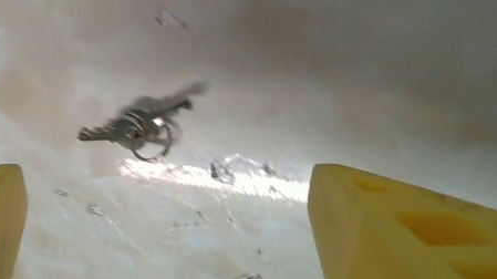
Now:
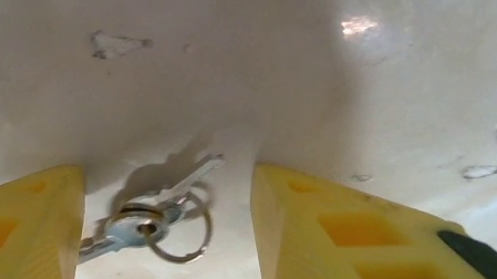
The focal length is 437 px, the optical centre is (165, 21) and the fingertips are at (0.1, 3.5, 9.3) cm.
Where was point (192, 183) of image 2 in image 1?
[169, 118]
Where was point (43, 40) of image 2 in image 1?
[136, 0]
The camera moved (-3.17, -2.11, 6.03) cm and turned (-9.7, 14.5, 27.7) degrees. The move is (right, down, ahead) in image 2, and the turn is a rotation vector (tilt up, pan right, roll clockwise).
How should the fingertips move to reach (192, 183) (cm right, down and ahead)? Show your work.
In image 1: (169, 118)
Lens distortion: small
With the camera's turn undone = (169, 118) rotated by (9.7, -14.5, -27.7) degrees = (89, 59)
Parallax in y = 59 − 183 = -124 px
Pixels from centre = 59 − 21 = 38 px
Depth = (focal length × move down − pixels from centre × move ahead) / parallax = (437 × (-2.11) − 38 × 6.03) / (-124) = (-922.07 − 229.14) / (-124) = -1151.21 / (-124) = 9.3 cm
Right of the camera = (x − centre x) × depth / focal length = (192 − 165) × 9.3 / 437 = 0.6 cm
Down from the camera = (y − centre y) × depth / focal length = (183 − 21) × 9.3 / 437 = 3.4 cm
Offset = (right, down, depth) − fingertips = (0.6, 3.4, 9.3) − (0.1, 3.5, 9.3) = (0.5, -0.1, 0.0) cm
Between the fingers? yes
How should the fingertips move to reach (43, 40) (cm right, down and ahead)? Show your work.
In image 1: (136, 0)
Lens distortion: small
With the camera's turn undone = (136, 0) rotated by (9.7, -14.5, -27.7) degrees = (-3, -31)
Parallax in y = -31 − 40 = -71 px
Pixels from centre = -31 − 21 = -52 px
Depth = (focal length × move down − pixels from centre × move ahead) / parallax = (437 × (-2.11) − (-52) × 6.03) / (-71) = (-922.07 − (-313.56)) / (-71) = -608.51 / (-71) = 8.6 cm
Right of the camera = (x − centre x) × depth / focal length = (43 − 165) × 8.6 / 437 = -2.4 cm
Down from the camera = (y − centre y) × depth / focal length = (40 − 21) × 8.6 / 437 = 0.4 cm
Offset = (right, down, depth) − fingertips = (-2.4, 0.4, 8.6) − (0.1, 3.5, 9.3) = (-2.5, -3.1, -0.7) cm
Between the fingers? no
